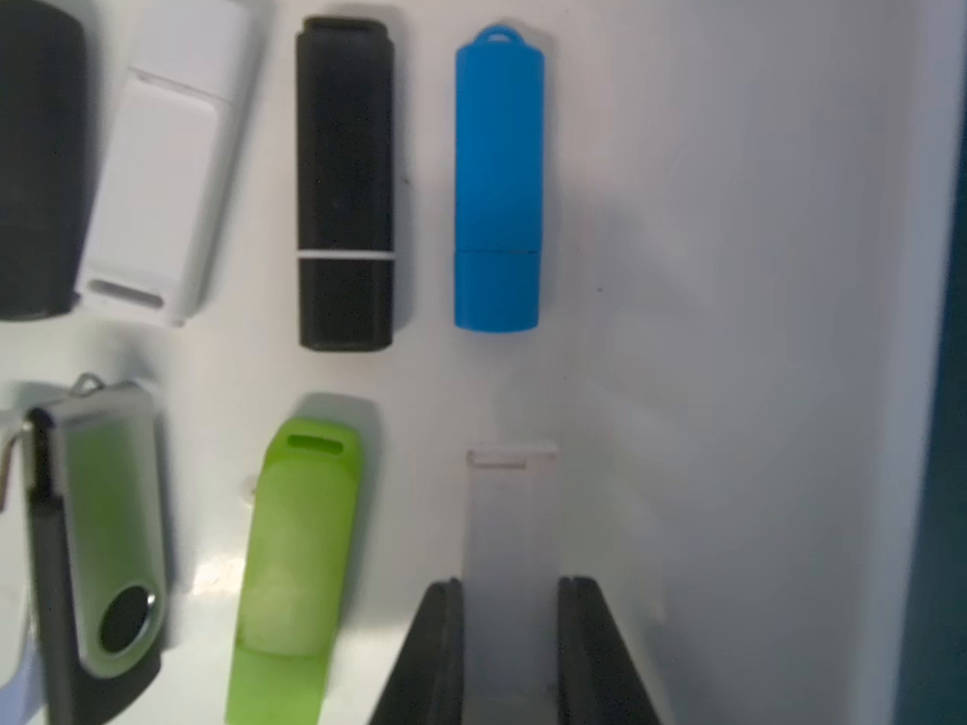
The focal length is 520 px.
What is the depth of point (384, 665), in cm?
11.7
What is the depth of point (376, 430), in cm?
11.2
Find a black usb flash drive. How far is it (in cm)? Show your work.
Location: (344, 48)
Opposite edges: (298, 184), (392, 183)
Size in pixels = sqrt((392 - 298)^2 + (184 - 183)^2) = 94 px
Actual size: about 1.7 cm
Distance from the camera = focal length * actual size / size in pixels = 520 * 1.7 / 94 = 9.4 cm
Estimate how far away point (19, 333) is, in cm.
10.0
